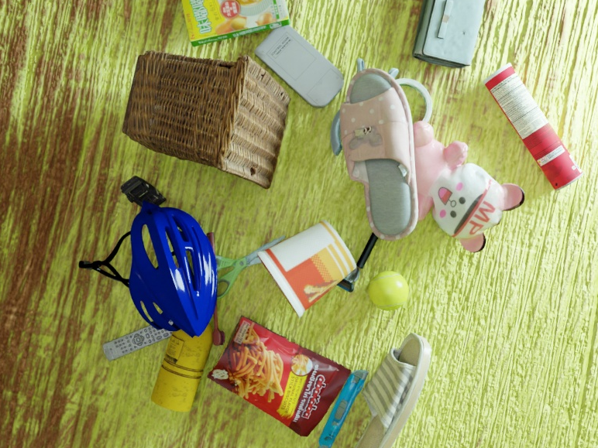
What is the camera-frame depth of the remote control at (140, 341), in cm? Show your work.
Edges: (105, 356), (168, 331)
Physical span across the view ~ 11.5 cm
Span in pixels = sqrt((168 - 105)**2 + (356 - 331)**2) = 68 px
Focal length ~ 710 px
Distance from the camera = focal length * physical span / span in pixels = 710 * 11.5 / 68 = 120.1 cm
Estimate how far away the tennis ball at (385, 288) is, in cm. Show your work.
Edges: (367, 290), (409, 290)
Physical span across the view ~ 6.9 cm
Span in pixels = 409 - 367 = 42 px
Distance from the camera = focal length * physical span / span in pixels = 710 * 6.9 / 42 = 116.6 cm
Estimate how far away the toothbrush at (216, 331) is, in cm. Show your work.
Edges: (213, 233), (219, 345)
Physical span across the view ~ 18.7 cm
Span in pixels = sqrt((219 - 213)**2 + (345 - 233)**2) = 112 px
Distance from the camera = focal length * physical span / span in pixels = 710 * 18.7 / 112 = 118.5 cm
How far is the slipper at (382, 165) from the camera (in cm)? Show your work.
Edges: (371, 68), (385, 239)
Physical span across the view ~ 26.7 cm
Span in pixels = sqrt((385 - 371)**2 + (239 - 68)**2) = 172 px
Distance from the camera = focal length * physical span / span in pixels = 710 * 26.7 / 172 = 110.2 cm
